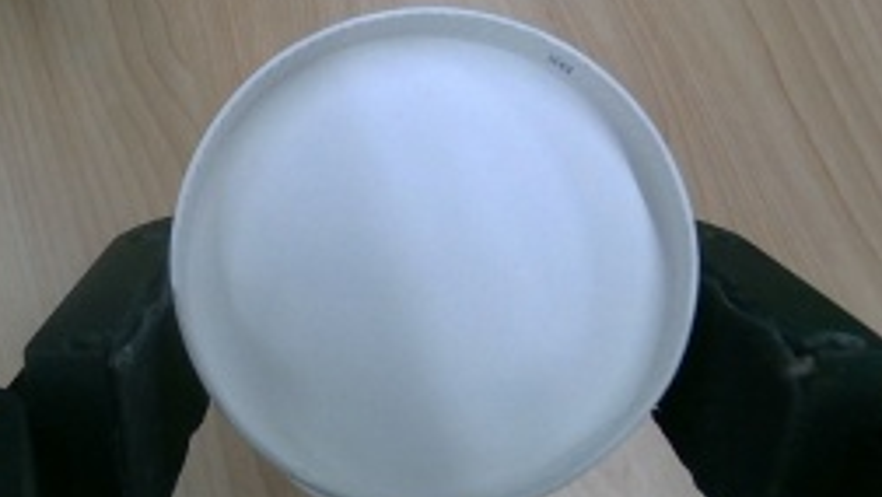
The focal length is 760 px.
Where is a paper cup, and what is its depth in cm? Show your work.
Position in the image: (435, 239)
Edge pixels: (253, 442), (615, 81)
Apparent size = √((615 − 253)² + (442 − 81)²) = 511 px
True size ≈ 5.4 cm
Depth = focal length × true size ÷ apparent size = 760 × 5.4 ÷ 511 = 8.0 cm
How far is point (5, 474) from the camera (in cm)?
6.0
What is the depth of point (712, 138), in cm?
27.4
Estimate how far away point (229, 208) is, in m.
0.082
